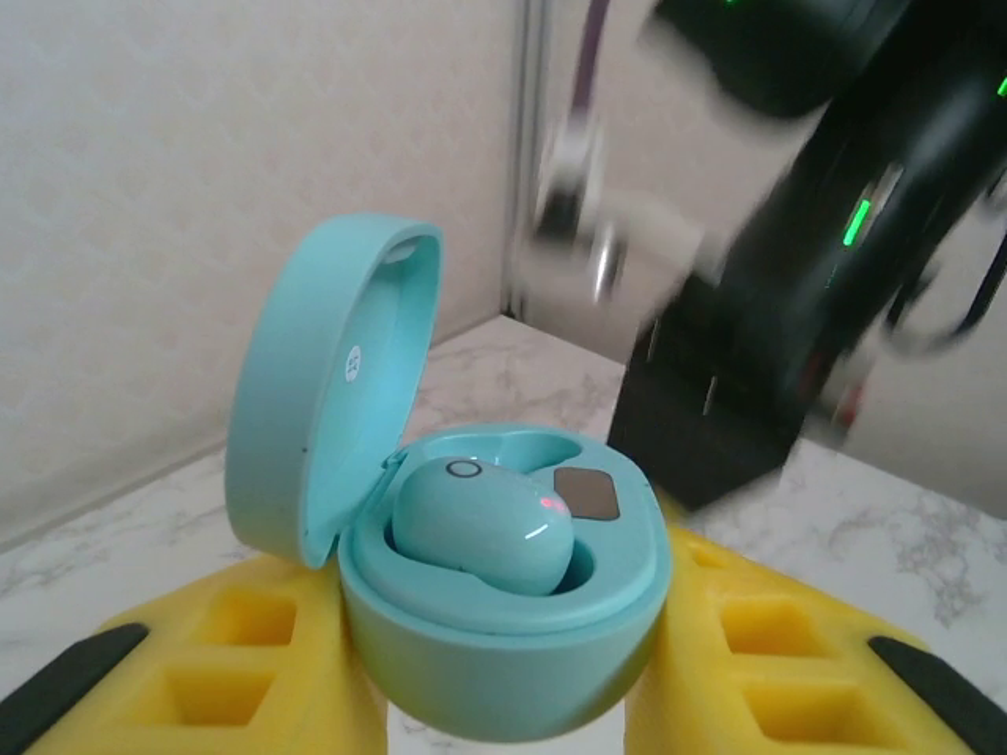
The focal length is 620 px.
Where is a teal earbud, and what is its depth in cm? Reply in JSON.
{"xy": [466, 515], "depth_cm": 6.5}
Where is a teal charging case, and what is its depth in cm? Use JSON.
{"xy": [491, 664], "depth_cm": 5.6}
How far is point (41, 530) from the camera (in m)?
0.52
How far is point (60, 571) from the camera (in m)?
0.48
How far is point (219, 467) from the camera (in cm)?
58.9
